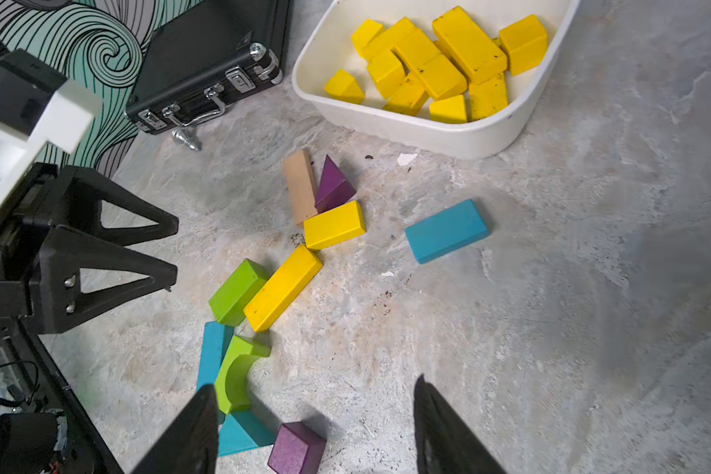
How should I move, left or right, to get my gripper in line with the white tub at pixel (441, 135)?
Should be right.
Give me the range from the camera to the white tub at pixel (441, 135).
Depth: 0.267 metres.
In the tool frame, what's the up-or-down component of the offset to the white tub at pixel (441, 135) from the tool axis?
Should be 0.020 metres up.
